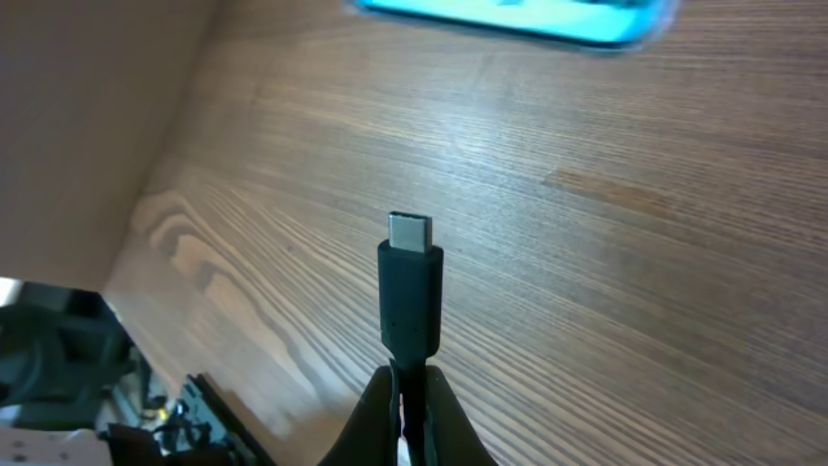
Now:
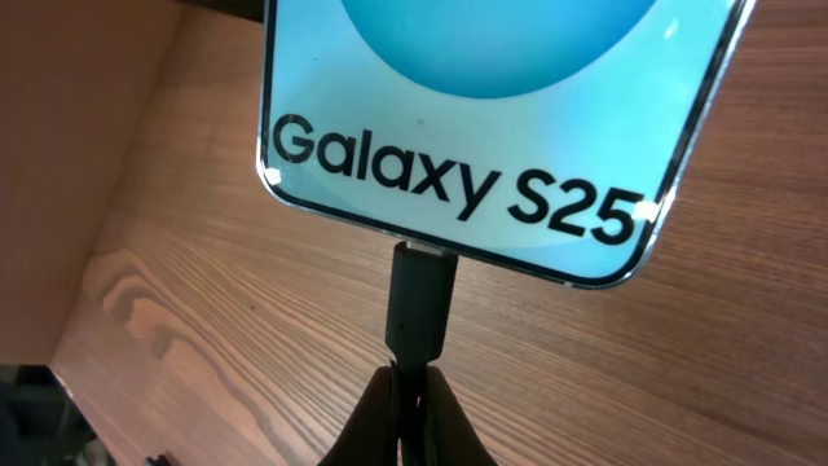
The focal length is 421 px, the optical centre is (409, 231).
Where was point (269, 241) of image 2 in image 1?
[308, 187]
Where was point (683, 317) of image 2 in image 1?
[694, 272]
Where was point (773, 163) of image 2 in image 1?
[801, 131]
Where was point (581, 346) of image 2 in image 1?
[594, 293]
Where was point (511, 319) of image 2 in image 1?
[531, 266]
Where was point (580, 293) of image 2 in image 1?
[599, 245]
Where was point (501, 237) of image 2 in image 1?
moved
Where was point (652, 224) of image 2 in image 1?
moved
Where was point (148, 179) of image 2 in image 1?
[196, 126]
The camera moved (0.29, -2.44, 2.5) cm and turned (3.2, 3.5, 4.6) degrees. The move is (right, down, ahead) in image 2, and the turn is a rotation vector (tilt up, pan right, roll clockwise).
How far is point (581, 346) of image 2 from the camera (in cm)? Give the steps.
In image 1: (594, 293)
Lens distortion: small
With the camera's turn undone = (594, 293) rotated by (-3.2, -3.5, -4.6) degrees = (571, 302)
Disparity in y = 302 − 346 = -44 px
Pixels from centre = 302 − 231 = 71 px
Depth = (focal length × move down − pixels from centre × move ahead) / disparity = (421 × (-2.44) − 71 × 2.5) / (-44) = (-1027.24 − 177.5) / (-44) = -1204.74 / (-44) = 27.4 cm
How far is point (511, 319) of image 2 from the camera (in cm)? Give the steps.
In image 1: (531, 266)
Lens distortion: small
With the camera's turn undone = (531, 266) rotated by (-3.2, -3.5, -4.6) degrees = (507, 280)
Disparity in y = 280 − 319 = -39 px
Pixels from centre = 280 − 231 = 49 px
Depth = (focal length × move down − pixels from centre × move ahead) / disparity = (421 × (-2.44) − 49 × 2.5) / (-39) = (-1027.24 − 122.5) / (-39) = -1149.74 / (-39) = 29.5 cm
